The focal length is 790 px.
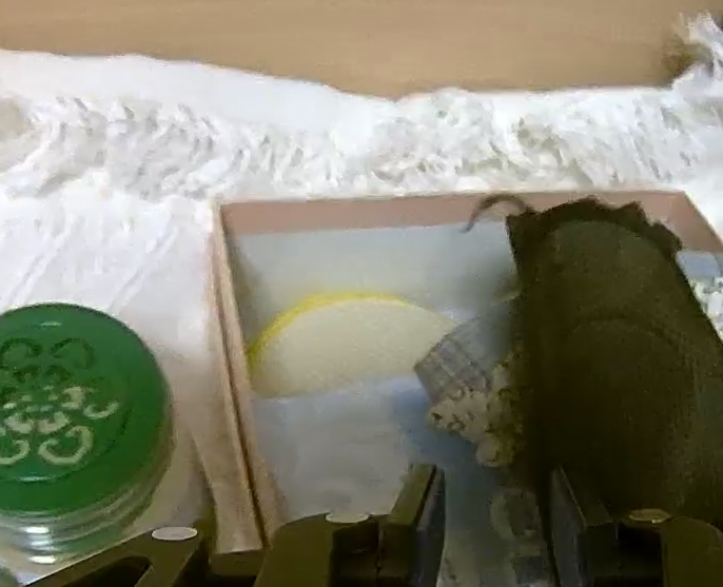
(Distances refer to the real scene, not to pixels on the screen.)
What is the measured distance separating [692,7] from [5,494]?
0.357 meters

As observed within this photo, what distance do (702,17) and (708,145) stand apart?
64 millimetres

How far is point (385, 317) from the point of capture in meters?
0.279

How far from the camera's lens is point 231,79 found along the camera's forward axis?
0.995 ft

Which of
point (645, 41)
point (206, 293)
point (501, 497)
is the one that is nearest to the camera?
point (501, 497)

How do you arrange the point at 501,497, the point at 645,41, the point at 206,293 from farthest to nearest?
1. the point at 645,41
2. the point at 206,293
3. the point at 501,497

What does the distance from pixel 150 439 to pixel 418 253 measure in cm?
13.3

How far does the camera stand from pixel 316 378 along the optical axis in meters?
0.260

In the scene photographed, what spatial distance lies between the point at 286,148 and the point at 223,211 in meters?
0.059

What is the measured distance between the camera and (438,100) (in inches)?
13.08

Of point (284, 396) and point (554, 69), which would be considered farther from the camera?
point (554, 69)

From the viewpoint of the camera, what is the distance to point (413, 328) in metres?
0.279

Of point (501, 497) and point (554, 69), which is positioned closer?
point (501, 497)

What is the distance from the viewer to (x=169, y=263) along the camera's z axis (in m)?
0.282

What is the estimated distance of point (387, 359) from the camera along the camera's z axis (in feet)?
0.882

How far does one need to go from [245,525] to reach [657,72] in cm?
29.6

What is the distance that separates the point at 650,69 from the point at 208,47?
0.218m

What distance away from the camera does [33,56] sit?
0.264 m

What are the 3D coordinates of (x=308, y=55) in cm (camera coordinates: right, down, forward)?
(-2.6, -10.7, 33.6)

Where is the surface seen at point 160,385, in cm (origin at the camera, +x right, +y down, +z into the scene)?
(-5.1, 2.3, 18.8)

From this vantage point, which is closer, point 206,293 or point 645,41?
point 206,293

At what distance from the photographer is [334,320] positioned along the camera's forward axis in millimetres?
276

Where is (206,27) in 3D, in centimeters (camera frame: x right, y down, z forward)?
(-6.9, -11.2, 31.2)
